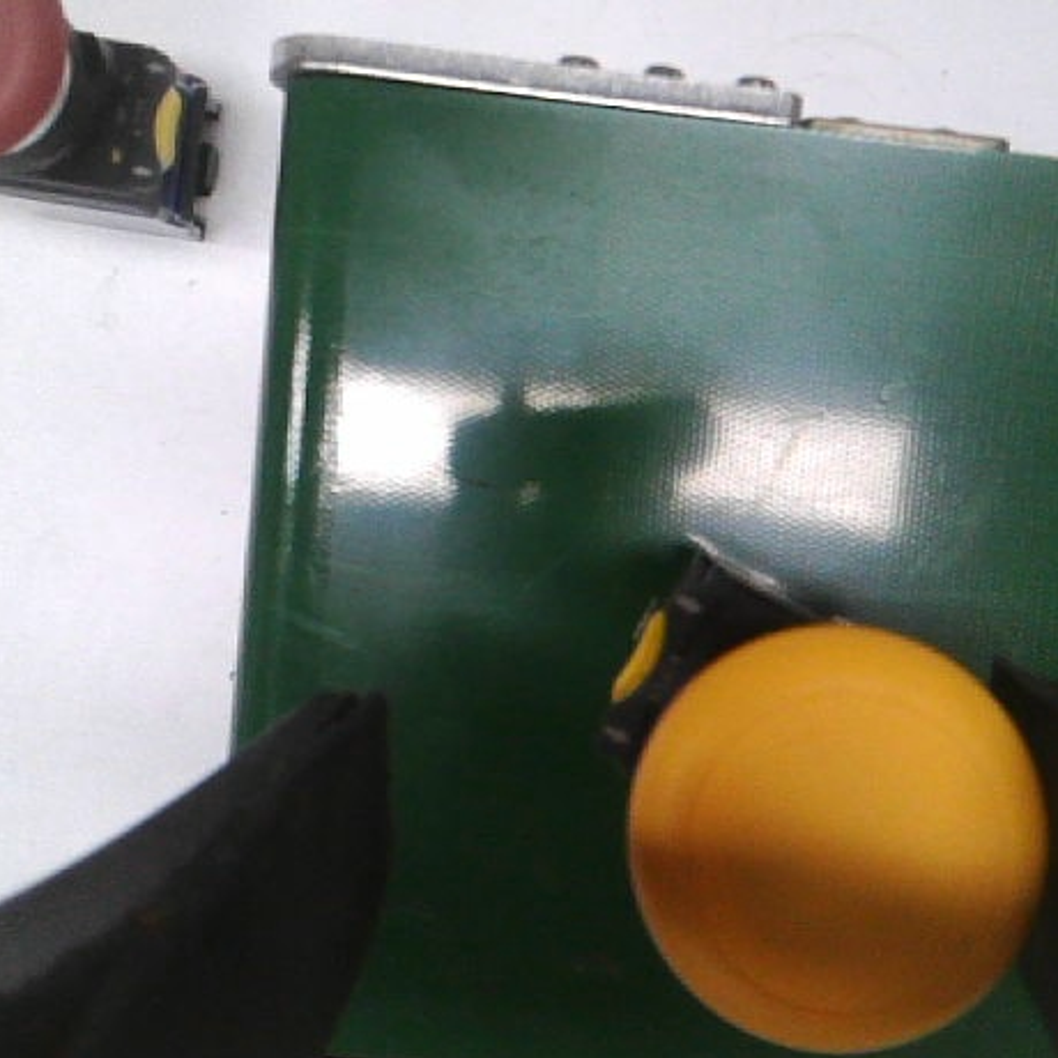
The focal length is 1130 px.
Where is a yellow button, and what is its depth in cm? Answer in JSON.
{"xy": [842, 829], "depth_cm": 10.8}
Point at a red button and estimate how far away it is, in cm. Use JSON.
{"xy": [3, 44], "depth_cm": 16.1}
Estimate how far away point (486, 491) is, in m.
0.173
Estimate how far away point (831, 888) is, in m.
0.108
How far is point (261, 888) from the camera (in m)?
0.088
